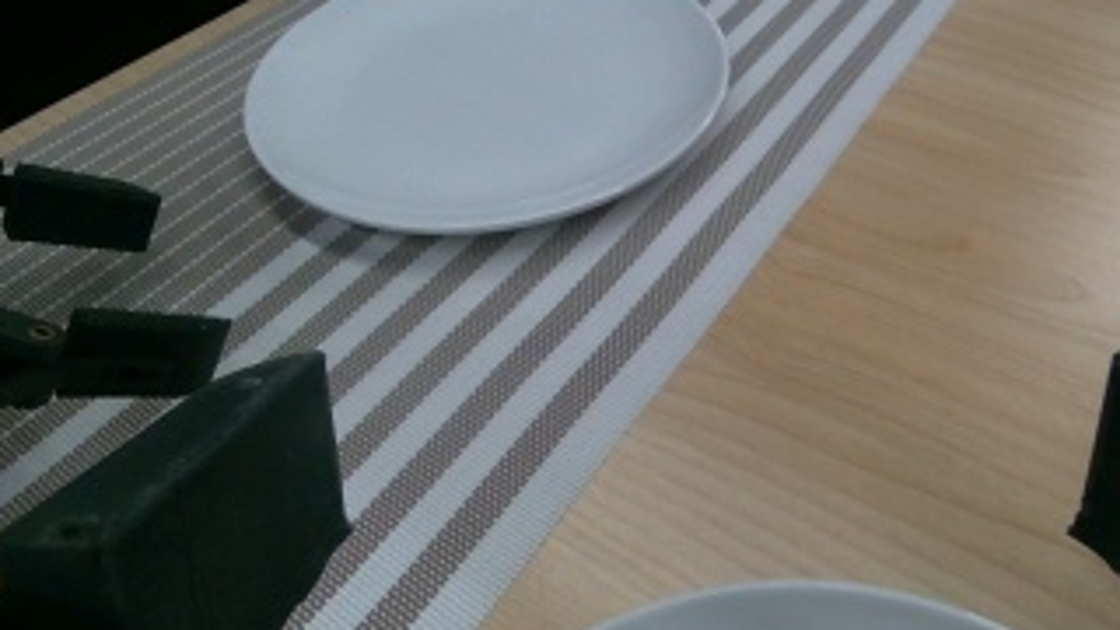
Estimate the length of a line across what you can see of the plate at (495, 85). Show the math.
True size ≈ 19.7 cm
Opposite edges: (246, 131), (726, 51)
Size in the image = sqrt((726 - 246)^2 + (131 - 51)^2) = 487 px
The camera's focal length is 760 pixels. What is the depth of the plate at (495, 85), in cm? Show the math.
Distance from the camera = focal length * true size / size in the image = 760 * 19.7 / 487 = 30.7 cm
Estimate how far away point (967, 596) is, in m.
0.195
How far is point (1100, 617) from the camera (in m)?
0.190
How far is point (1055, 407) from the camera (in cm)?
23.0
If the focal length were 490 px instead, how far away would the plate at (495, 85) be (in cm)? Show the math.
Distance from the camera = focal length * true size / size in the image = 490 * 19.7 / 487 = 19.8 cm
